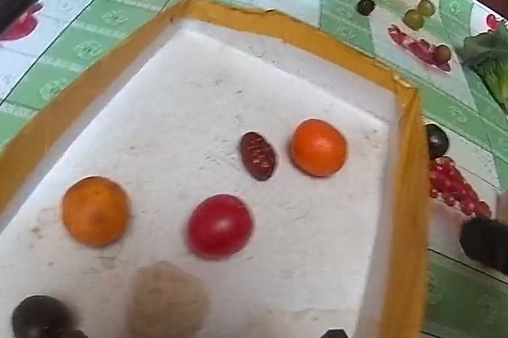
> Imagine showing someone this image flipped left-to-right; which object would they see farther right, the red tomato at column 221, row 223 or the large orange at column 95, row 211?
the large orange
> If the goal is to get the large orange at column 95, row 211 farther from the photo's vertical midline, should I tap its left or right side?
right
